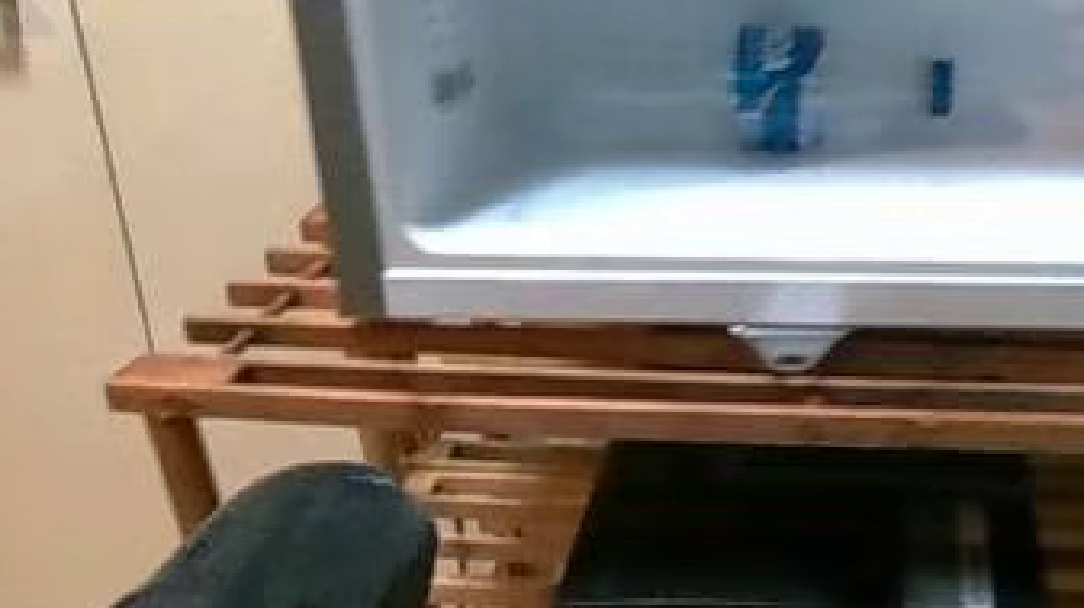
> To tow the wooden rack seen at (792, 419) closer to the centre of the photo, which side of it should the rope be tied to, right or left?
left
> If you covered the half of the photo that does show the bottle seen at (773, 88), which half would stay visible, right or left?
left
